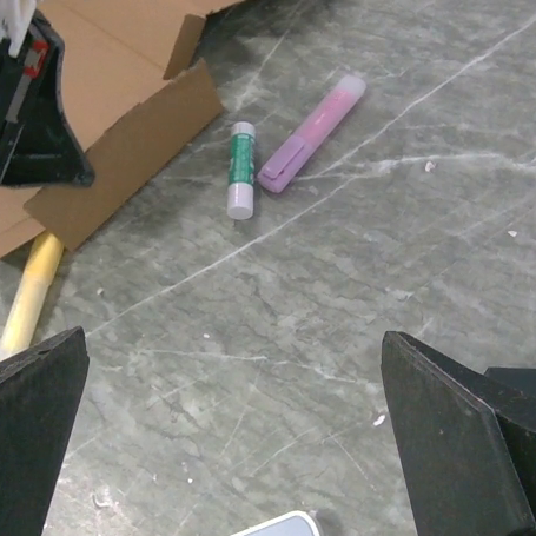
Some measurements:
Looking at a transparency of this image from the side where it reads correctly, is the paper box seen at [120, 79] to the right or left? Left.
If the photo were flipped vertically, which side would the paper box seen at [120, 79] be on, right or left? Left.
